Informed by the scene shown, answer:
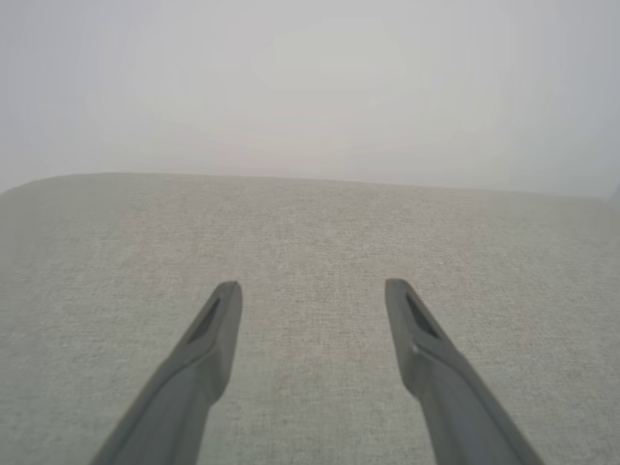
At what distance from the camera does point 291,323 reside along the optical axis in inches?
9.36

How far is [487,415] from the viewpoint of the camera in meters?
0.060

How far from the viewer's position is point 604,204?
43.0cm

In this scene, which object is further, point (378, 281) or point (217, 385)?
point (378, 281)

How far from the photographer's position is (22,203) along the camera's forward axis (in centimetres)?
37.4

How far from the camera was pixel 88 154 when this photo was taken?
0.611m

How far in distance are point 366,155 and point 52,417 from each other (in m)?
0.557

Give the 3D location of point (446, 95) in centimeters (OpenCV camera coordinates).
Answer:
(21.9, -22.0, 58.3)

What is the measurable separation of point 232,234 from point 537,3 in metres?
0.552

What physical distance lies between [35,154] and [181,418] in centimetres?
71.1

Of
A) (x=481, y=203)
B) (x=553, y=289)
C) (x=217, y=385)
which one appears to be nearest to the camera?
(x=217, y=385)

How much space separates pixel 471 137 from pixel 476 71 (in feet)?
0.351

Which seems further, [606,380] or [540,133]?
[540,133]

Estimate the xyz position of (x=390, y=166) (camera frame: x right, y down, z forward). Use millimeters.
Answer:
(143, -116, 645)

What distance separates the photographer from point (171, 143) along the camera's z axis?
607 mm

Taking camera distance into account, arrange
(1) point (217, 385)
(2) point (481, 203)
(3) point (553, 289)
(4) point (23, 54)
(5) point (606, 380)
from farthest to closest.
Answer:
(4) point (23, 54) > (2) point (481, 203) > (3) point (553, 289) > (5) point (606, 380) > (1) point (217, 385)

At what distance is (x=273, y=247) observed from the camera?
30.5 cm

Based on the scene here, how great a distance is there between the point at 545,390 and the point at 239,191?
331 mm

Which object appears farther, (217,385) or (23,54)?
(23,54)

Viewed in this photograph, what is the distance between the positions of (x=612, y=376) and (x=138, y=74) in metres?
0.649

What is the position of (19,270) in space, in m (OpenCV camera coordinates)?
(-0.226, 0.030, 0.279)

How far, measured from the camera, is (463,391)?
6.5cm

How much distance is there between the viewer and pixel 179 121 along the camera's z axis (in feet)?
1.930
